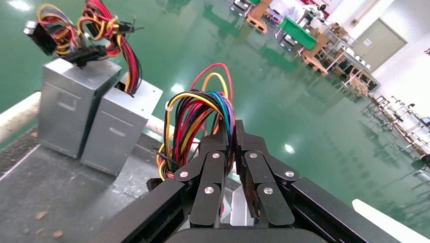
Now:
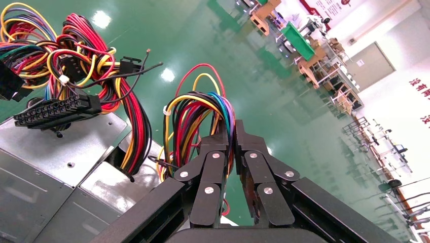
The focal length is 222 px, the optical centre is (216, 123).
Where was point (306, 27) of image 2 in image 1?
[304, 17]
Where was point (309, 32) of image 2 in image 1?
[307, 22]
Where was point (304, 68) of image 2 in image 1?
[309, 58]
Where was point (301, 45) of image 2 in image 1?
[302, 36]
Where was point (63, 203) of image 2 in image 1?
[89, 106]
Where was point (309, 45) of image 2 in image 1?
[309, 35]
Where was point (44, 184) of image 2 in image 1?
[78, 92]
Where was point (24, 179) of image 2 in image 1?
[67, 91]
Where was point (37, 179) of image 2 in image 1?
[74, 89]
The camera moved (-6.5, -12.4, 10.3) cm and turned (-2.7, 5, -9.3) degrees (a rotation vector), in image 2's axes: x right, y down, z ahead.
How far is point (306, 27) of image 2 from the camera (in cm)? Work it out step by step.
Same point in image 1: (304, 17)
Lens distortion: small
With the camera's turn undone = (304, 17) rotated by (2.7, -5, 9.3) degrees = (300, 22)
Parallax in x = 300 - 306 = -6 px, too small to triangulate
Depth by eye ~ 433.6 cm
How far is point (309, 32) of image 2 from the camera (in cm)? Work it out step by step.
Same point in image 1: (307, 22)
Lens distortion: small
With the camera's turn undone = (307, 22) rotated by (2.7, -5, 9.3) degrees = (302, 27)
Parallax in x = 302 - 309 = -7 px, too small to triangulate
Depth by eye ~ 438.6 cm
